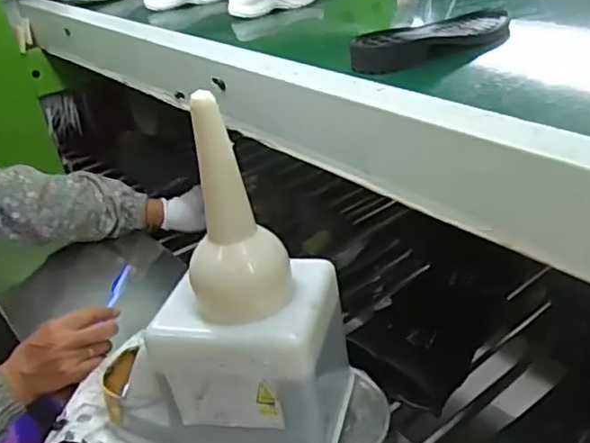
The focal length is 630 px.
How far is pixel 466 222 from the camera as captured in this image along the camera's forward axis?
466mm

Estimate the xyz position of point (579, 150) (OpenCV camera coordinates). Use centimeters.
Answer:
(17.4, -4.3, 36.8)

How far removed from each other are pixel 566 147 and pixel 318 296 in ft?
0.901

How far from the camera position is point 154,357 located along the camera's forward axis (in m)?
0.578

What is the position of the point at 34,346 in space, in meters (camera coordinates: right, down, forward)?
(-0.306, 0.148, 0.787)

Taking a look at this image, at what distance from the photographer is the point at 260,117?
0.680 m

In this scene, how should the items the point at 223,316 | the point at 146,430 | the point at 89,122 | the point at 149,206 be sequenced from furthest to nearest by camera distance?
the point at 89,122, the point at 149,206, the point at 146,430, the point at 223,316

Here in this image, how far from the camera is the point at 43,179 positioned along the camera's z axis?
1077 millimetres

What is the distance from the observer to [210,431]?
2.015 ft

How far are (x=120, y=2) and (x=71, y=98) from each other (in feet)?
0.920

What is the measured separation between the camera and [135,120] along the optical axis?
148.4 centimetres

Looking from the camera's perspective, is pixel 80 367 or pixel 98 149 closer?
pixel 80 367

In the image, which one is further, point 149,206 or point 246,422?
point 149,206

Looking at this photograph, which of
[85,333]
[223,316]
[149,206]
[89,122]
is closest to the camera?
[223,316]

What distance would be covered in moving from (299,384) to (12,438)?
2.063 feet

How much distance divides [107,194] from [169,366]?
0.577 m

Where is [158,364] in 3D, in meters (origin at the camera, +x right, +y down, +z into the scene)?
(-0.121, 0.129, 0.584)

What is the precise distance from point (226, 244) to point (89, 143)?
100.9 cm

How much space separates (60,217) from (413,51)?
27.28 inches

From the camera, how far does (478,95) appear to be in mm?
517

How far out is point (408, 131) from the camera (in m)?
0.485

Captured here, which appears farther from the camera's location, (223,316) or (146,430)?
(146,430)

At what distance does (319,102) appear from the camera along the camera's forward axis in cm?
57.2
